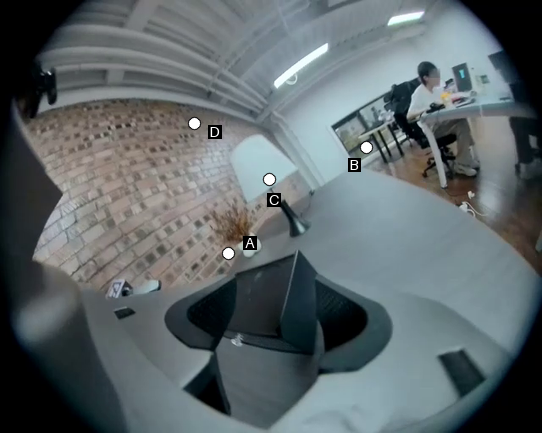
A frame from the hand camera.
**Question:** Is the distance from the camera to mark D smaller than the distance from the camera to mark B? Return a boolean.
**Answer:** True

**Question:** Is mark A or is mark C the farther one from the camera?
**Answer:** Mark A.

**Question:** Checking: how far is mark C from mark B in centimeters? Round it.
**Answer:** Approximately 386 cm.

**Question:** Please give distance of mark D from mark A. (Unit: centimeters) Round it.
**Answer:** Approximately 135 cm.

